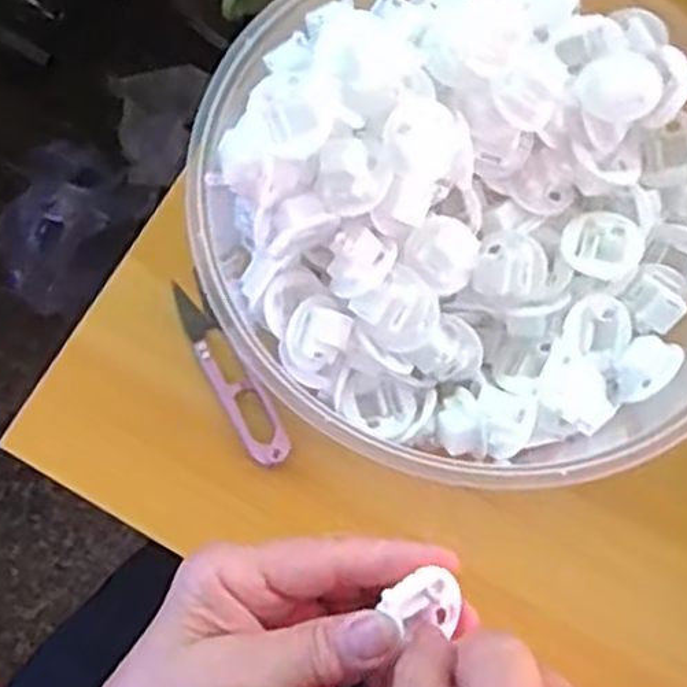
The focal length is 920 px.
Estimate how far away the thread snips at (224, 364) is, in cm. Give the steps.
Endpoints: (178, 282), (280, 465)
Physical size ≈ 9.9 cm
Apparent size = √((280 - 178)² + (465 - 282)²) = 210 px
Distance = focal length × physical size / apparent size = 920 × 9.9 / 210 = 43.4 cm
